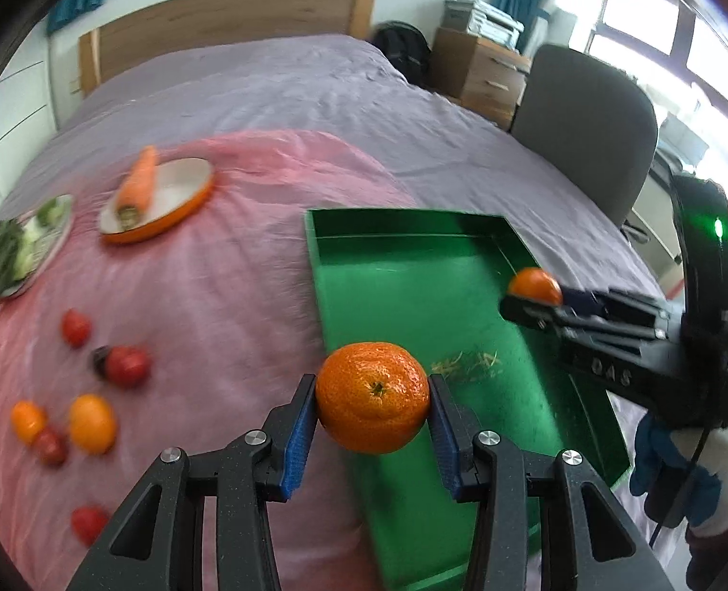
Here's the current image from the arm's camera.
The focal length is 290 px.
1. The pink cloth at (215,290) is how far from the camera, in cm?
Maybe 21.6 centimeters.
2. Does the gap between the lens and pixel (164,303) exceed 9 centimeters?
yes
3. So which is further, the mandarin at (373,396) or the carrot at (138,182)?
My answer is the carrot.
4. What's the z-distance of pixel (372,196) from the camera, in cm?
32.3 centimeters from the camera.
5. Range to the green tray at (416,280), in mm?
The green tray at (416,280) sits about 260 millimeters away.
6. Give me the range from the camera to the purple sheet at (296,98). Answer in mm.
It's 570 millimeters away.
